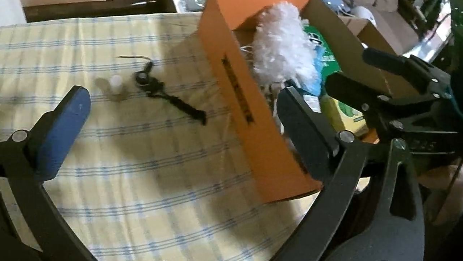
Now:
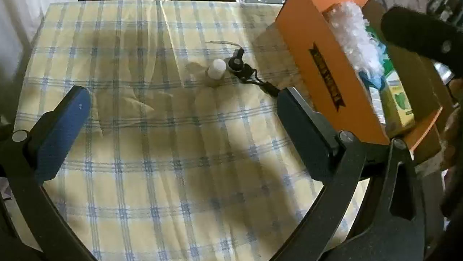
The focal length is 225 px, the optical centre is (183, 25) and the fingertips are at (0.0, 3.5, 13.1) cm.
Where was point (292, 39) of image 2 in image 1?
[210, 48]
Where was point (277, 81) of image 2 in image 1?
[187, 94]
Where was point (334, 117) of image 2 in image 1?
[248, 131]
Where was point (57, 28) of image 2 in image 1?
out of view
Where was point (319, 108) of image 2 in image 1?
[236, 121]
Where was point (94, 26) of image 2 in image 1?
[20, 47]
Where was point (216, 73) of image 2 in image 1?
[113, 88]
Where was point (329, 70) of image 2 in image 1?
[238, 83]
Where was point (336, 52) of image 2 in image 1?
[241, 63]
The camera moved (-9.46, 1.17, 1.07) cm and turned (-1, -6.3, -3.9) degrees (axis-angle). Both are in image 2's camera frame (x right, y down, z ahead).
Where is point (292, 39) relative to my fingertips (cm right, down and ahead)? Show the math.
In image 1: (210, 48)
Lens distortion: too large to triangulate
Depth by eye ~ 31.5 cm
Right of the camera ~ 16.8 cm
Down from the camera ~ 2.1 cm
Offset = (right, down, depth) - fingertips = (16.8, 2.1, 31.5) - (0.0, 3.5, 13.1) = (16.8, -1.4, 18.4) cm
If I closed now, would that point be between the fingertips? no
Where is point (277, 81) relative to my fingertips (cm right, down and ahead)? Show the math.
In image 1: (187, 94)
Lens distortion: too large to triangulate
Depth by eye ~ 27.8 cm
Right of the camera ~ 12.7 cm
Down from the camera ~ 7.7 cm
Offset = (right, down, depth) - fingertips = (12.7, 7.7, 27.8) - (0.0, 3.5, 13.1) = (12.7, 4.2, 14.7) cm
If I closed now, would that point be between the fingertips? no
